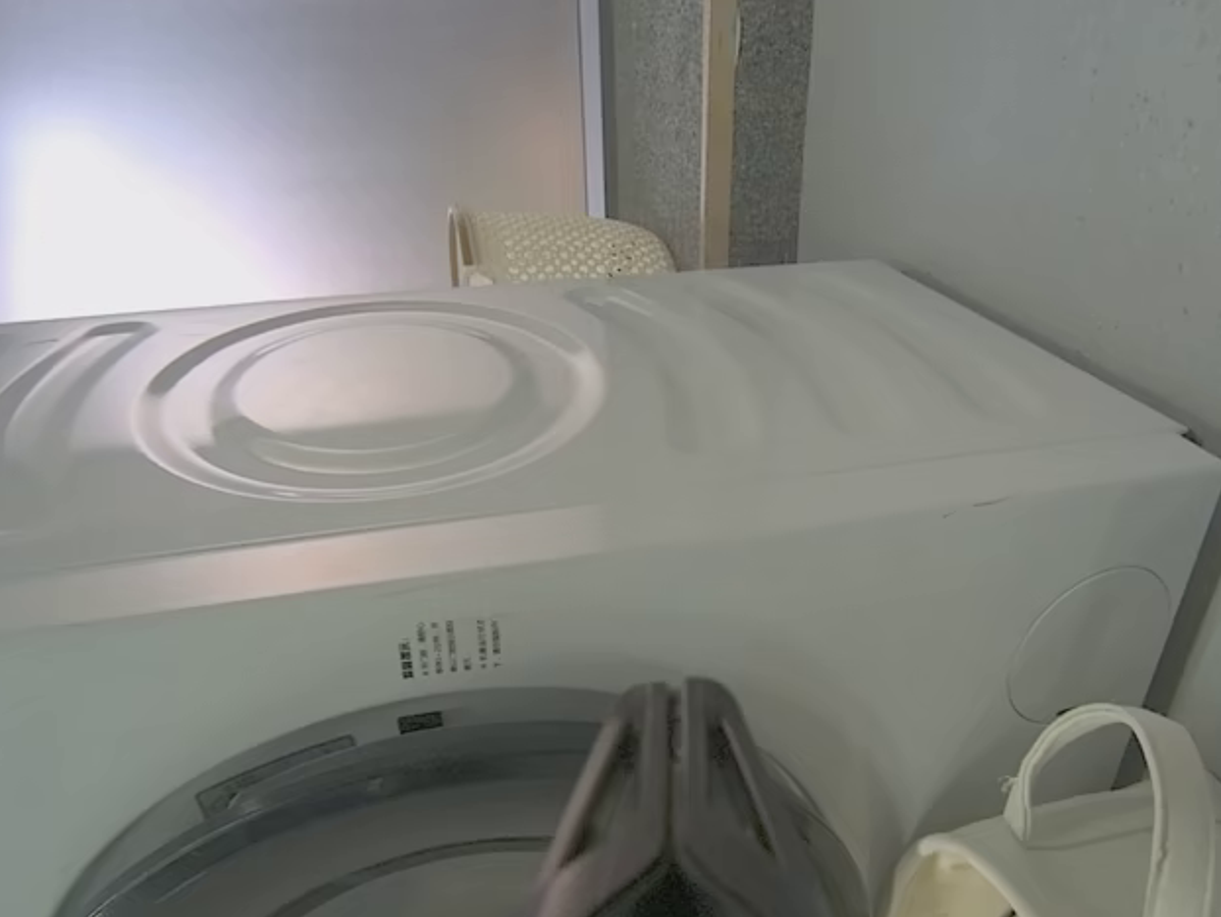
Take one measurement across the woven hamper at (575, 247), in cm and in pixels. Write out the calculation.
Actual span ≈ 22.2 cm
Endpoints: (448, 247), (668, 247)
Apparent span = 668 - 448 = 220 px
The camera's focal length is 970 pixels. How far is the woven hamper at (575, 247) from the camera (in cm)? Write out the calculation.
Distance from the camera = focal length · actual span / apparent span = 970 · 22.2 / 220 = 97.9 cm
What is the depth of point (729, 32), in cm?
87.3
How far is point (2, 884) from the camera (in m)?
0.417
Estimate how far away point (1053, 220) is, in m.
0.635
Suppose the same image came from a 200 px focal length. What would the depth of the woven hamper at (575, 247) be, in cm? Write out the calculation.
Distance from the camera = focal length · actual span / apparent span = 200 · 22.2 / 220 = 20.2 cm
